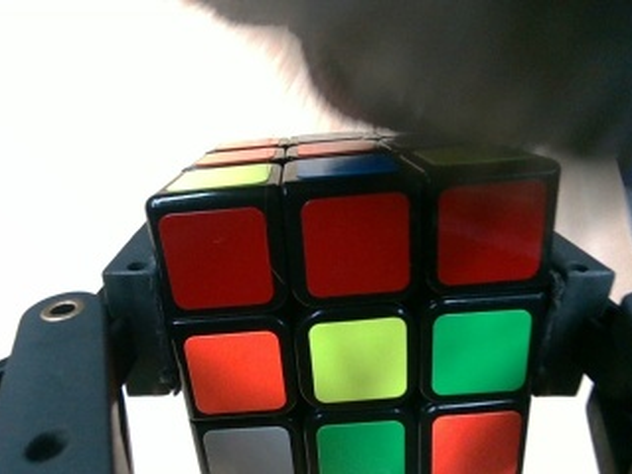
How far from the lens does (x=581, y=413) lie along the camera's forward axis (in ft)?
0.577

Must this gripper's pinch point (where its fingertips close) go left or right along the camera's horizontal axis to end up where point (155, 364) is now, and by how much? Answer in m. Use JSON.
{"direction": "left", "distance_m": 0.037}

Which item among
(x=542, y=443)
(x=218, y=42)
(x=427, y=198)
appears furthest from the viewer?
(x=218, y=42)

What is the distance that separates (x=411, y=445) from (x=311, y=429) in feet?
0.064

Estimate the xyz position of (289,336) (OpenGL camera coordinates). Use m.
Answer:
(-0.005, -0.018, -0.076)

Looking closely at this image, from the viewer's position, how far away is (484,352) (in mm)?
77

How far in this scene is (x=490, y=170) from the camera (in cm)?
6.9

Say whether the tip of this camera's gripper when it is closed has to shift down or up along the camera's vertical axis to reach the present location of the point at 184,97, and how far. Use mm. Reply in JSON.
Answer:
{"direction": "up", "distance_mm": 102}

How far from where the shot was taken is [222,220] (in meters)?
0.070

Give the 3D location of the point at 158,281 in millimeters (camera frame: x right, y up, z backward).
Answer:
(-28, -8, -76)

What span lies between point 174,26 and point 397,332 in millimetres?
385

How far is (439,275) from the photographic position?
73 mm

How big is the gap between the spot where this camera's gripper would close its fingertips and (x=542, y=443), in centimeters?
12.6

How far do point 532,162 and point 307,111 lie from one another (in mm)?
244

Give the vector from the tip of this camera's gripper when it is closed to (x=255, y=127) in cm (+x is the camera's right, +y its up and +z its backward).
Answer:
(-4.8, 7.5, -17.5)

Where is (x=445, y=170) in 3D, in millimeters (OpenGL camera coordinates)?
(21, 11, -70)

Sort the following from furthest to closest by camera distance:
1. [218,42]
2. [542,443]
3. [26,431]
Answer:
[218,42], [542,443], [26,431]

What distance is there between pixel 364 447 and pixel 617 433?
0.137 feet

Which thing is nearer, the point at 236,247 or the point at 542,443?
the point at 236,247

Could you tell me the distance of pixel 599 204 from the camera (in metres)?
0.251

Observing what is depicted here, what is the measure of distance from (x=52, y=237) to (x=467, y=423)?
0.223 meters

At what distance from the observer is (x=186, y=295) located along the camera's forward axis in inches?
2.91

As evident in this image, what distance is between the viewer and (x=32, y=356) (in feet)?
0.202

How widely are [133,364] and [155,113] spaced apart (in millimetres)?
253

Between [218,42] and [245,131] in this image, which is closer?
[245,131]

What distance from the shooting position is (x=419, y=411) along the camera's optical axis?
80 mm
